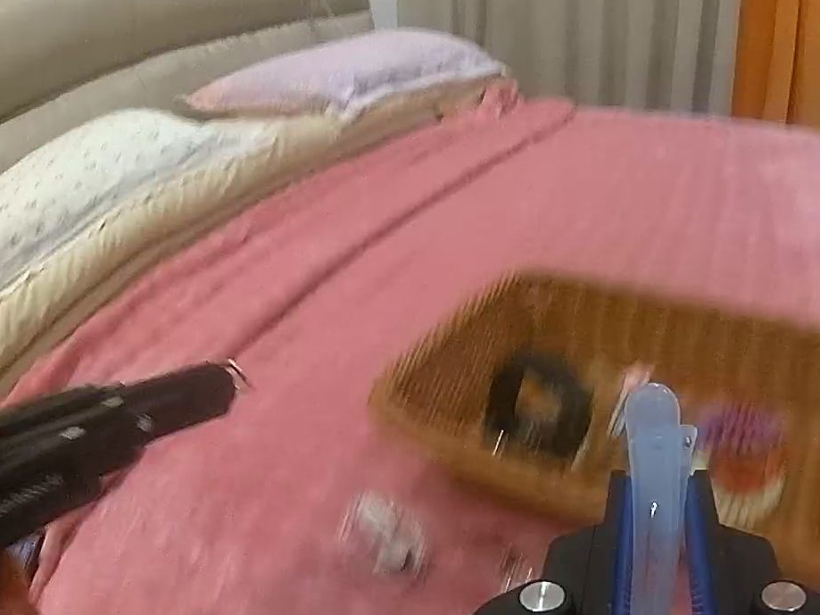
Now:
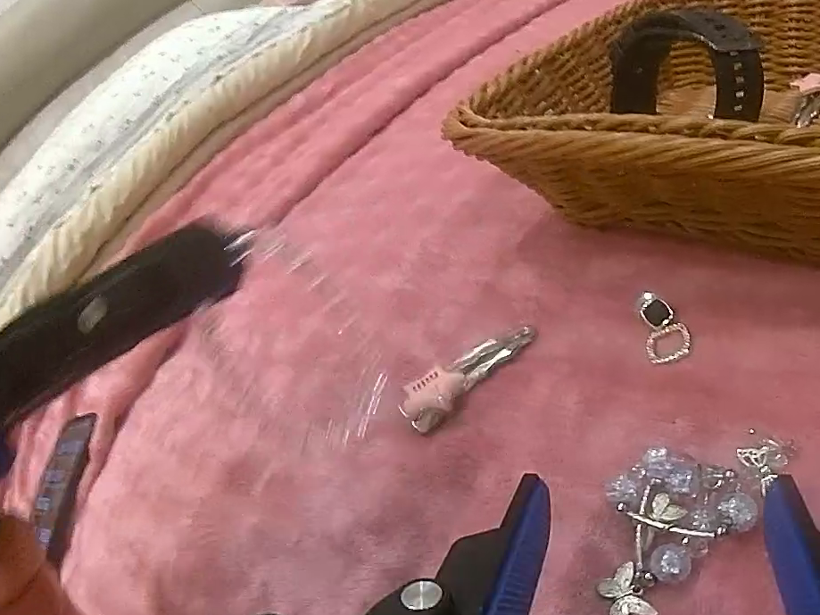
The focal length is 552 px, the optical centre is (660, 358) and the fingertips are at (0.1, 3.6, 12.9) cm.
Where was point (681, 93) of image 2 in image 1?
[534, 393]
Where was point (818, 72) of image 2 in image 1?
[643, 364]
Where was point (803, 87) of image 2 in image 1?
[627, 379]
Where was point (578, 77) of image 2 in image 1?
[464, 352]
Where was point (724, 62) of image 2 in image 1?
[564, 410]
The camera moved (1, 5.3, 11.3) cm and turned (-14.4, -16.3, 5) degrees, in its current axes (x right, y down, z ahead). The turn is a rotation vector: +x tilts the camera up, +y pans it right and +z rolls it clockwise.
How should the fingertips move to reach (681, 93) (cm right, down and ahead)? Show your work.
Same point in image 1: (534, 393)
Lens distortion: too large to triangulate
Estimated depth ≈ 28.7 cm
Right of the camera ≈ 1.2 cm
Down from the camera ≈ -15.1 cm
Offset = (right, down, depth) - fingertips = (1.2, -15.1, 28.7) - (0.1, 3.6, 12.9) = (1.1, -18.7, 15.8) cm
Between the fingers? no
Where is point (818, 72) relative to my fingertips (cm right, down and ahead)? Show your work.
Same point in image 1: (643, 364)
Lens distortion: too large to triangulate
Estimated depth ≈ 25.5 cm
Right of the camera ≈ 8.4 cm
Down from the camera ≈ -15.1 cm
Offset = (right, down, depth) - fingertips = (8.4, -15.1, 25.5) - (0.1, 3.6, 12.9) = (8.3, -18.7, 12.6) cm
Between the fingers? no
